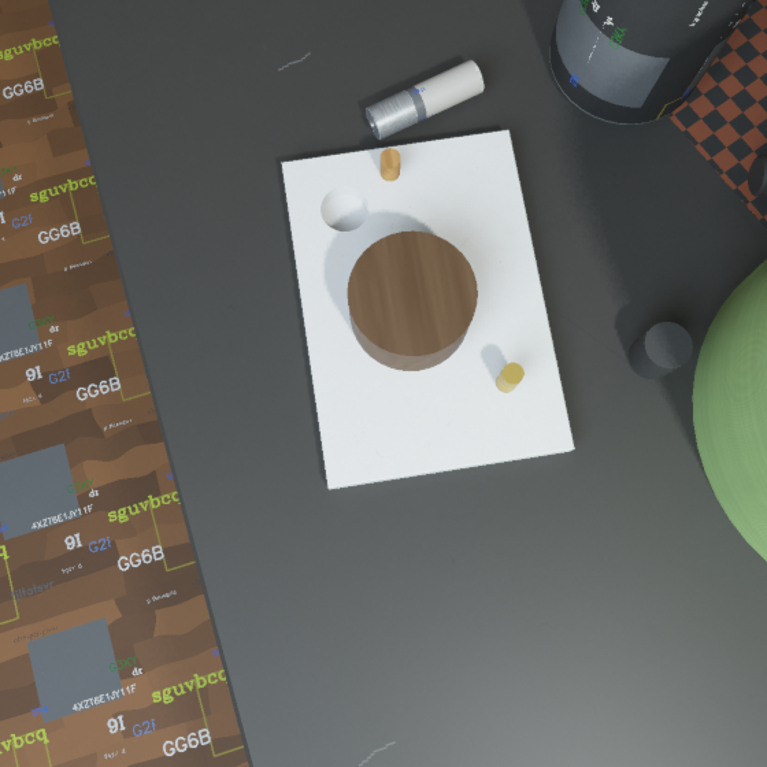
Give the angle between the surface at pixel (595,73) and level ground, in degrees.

90

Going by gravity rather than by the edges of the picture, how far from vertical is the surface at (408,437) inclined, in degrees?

90

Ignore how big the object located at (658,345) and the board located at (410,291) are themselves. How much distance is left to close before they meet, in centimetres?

3

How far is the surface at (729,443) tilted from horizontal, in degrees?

86

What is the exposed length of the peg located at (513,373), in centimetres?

2

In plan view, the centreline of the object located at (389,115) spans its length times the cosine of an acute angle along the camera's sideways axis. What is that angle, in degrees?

27

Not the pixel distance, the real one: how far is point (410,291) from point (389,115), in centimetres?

9

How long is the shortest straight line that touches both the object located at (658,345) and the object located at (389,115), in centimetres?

12

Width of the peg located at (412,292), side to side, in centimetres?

5

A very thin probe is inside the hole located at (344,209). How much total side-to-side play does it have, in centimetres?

2

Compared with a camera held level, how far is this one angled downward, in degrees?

79

